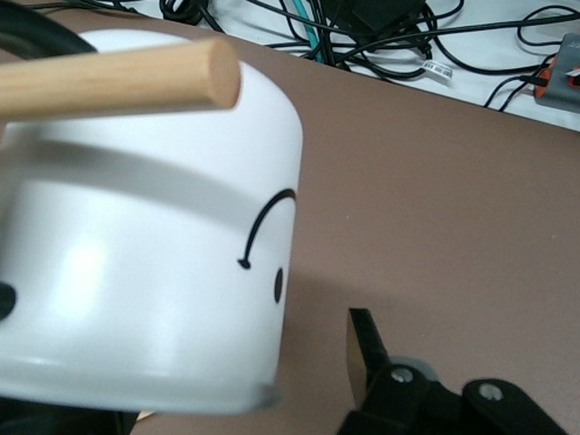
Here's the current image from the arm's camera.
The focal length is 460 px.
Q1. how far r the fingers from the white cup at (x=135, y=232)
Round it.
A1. 9 cm

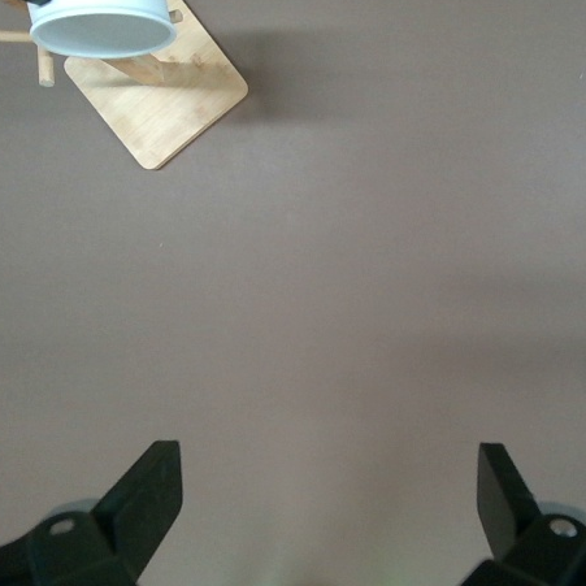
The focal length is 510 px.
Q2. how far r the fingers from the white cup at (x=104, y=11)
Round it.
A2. 31 cm

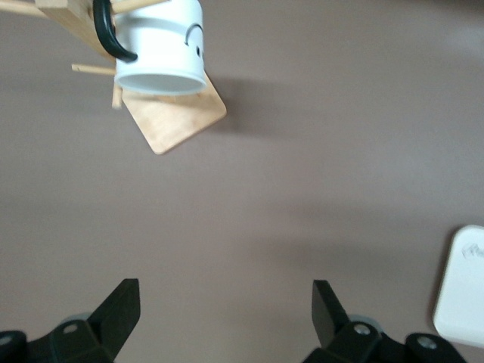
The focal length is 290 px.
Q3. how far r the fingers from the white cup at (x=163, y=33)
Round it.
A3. 24 cm

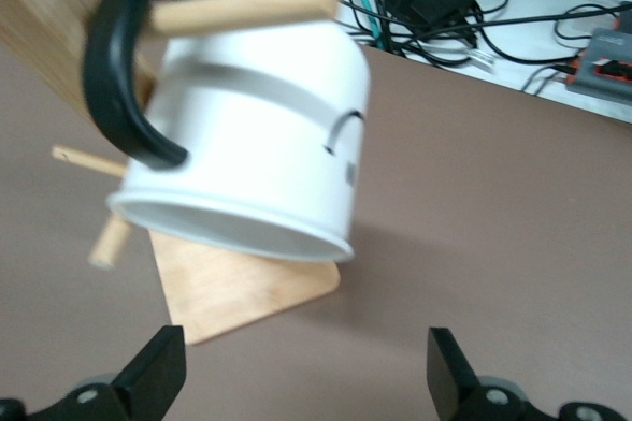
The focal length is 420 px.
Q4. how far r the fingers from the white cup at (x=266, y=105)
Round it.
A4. 10 cm

